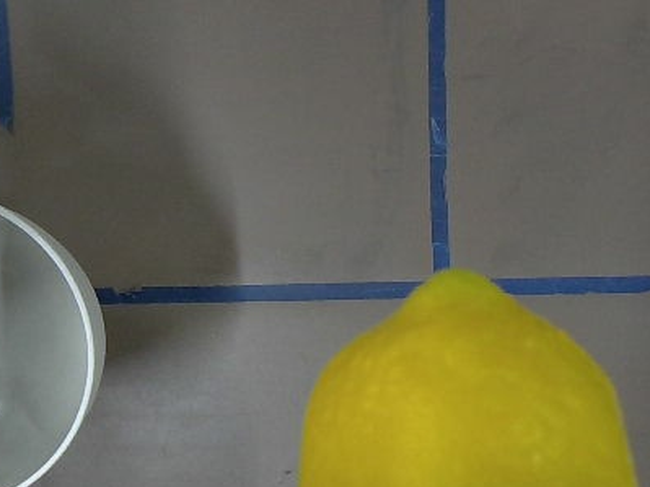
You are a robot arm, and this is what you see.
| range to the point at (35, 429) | 46.6 centimetres |
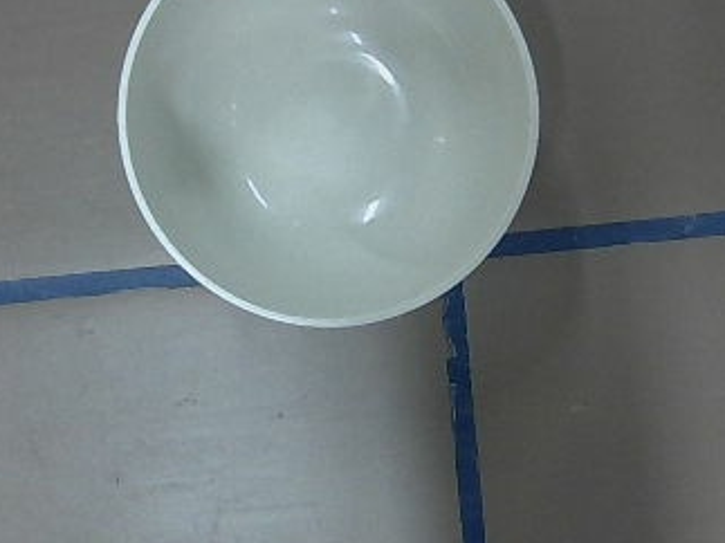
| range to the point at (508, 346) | 44.9 centimetres |
